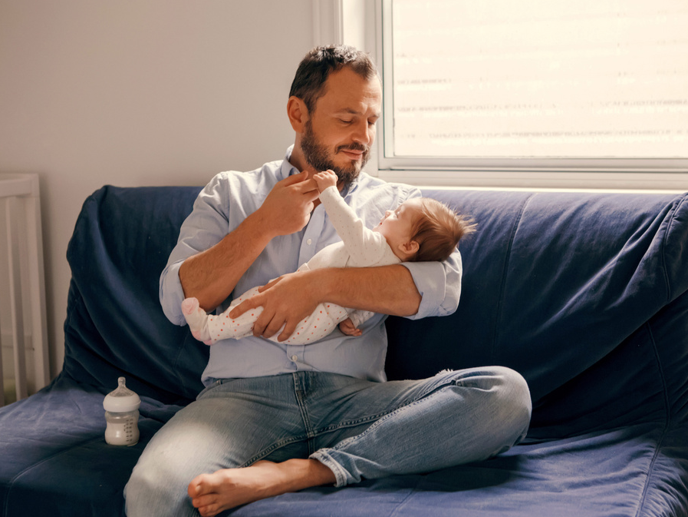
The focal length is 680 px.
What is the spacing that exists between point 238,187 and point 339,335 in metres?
0.47

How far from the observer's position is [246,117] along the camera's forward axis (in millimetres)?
2287

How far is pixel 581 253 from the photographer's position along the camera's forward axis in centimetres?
159

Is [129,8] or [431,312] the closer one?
[431,312]

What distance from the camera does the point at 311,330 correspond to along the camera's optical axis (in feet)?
4.89

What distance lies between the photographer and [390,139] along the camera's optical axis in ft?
7.69

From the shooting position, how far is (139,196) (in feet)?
6.86

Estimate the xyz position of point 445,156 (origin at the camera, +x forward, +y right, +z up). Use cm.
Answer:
(229, 34, 34)

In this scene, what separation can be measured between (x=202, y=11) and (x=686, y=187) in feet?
5.37

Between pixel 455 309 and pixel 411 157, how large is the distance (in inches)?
32.2

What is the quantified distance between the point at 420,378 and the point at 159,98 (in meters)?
1.38

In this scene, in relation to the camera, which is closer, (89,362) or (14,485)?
(14,485)

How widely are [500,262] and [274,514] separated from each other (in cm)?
82

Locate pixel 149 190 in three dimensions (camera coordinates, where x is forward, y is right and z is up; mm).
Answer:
(2113, -607, 213)

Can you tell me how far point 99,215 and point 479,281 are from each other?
3.86ft

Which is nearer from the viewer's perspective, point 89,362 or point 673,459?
point 673,459

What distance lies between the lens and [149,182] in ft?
8.04

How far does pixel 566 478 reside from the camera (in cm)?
134

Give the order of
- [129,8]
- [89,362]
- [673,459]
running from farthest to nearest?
[129,8] → [89,362] → [673,459]

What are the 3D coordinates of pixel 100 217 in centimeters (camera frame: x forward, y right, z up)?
(208, -75, 12)

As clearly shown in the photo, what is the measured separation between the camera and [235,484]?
4.02ft

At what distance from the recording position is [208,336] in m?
1.50

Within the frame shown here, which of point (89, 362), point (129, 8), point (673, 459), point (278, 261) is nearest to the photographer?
point (673, 459)
